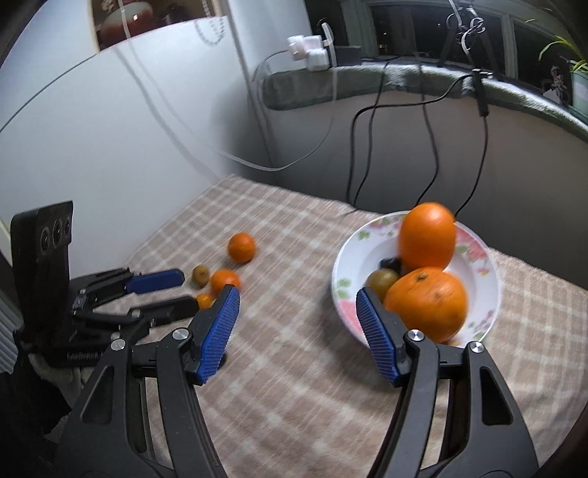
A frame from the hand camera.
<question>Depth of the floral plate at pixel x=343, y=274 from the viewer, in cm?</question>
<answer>21.6 centimeters.</answer>
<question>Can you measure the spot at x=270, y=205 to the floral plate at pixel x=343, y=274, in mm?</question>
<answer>202 millimeters.</answer>
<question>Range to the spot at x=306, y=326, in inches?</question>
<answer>8.4 inches.</answer>
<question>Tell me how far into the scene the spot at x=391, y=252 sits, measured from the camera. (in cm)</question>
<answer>24.0 centimeters.</answer>
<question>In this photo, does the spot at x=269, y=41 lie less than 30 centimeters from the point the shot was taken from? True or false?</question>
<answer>False.</answer>
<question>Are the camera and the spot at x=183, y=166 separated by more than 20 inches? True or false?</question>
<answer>False.</answer>
